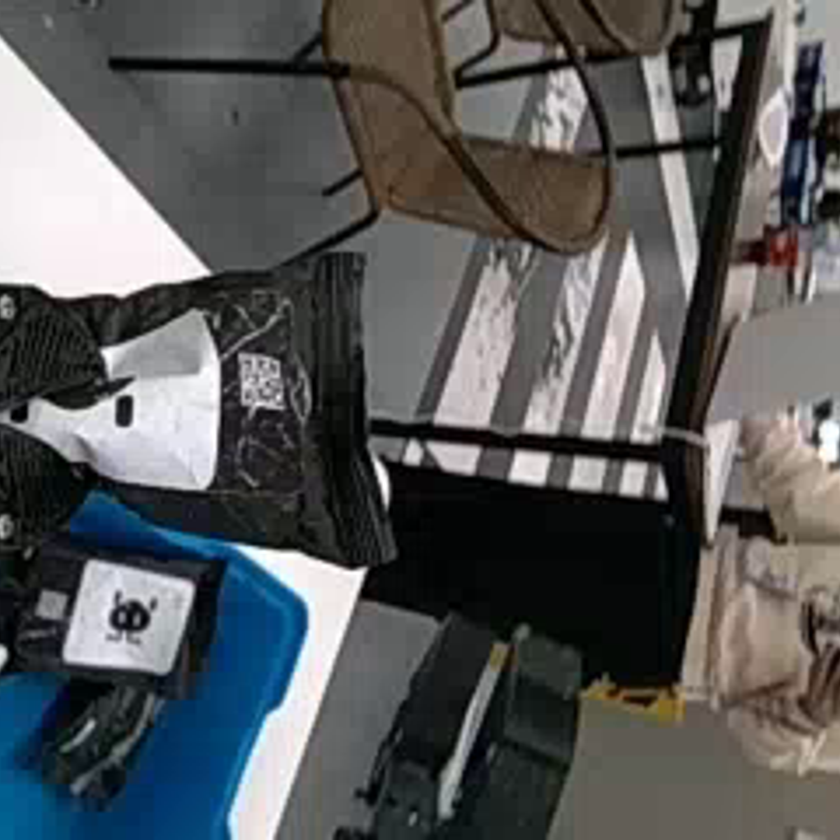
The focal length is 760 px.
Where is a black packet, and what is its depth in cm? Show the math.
Location: (117, 621)
Opposite edges: (23, 600), (213, 632)
Apparent size = √((213 - 23)² + (632 - 600)²) = 193 px
True size ≈ 11.3 cm
Depth = focal length · true size / apparent size = 760 · 11.3 / 193 = 44.5 cm
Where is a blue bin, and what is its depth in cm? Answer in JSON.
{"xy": [180, 771], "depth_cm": 52.1}
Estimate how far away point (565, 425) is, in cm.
366.0
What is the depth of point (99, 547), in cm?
45.3
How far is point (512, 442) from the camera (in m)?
1.40
